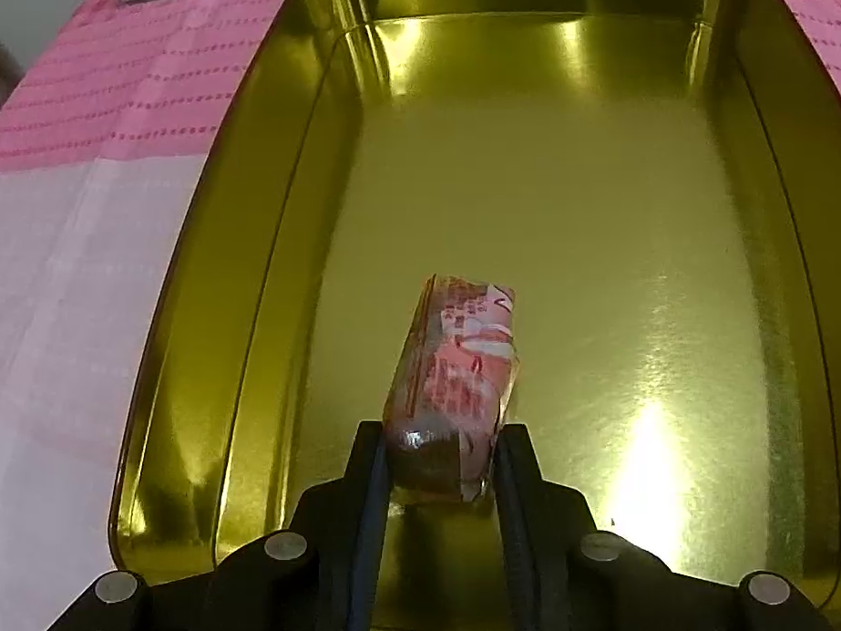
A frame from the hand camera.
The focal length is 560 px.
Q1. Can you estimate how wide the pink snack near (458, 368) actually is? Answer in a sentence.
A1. It measures about 2.6 cm.

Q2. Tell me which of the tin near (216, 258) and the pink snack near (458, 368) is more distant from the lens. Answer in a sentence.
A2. I think the tin.

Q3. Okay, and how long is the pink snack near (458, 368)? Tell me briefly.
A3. 4.9 cm end to end.

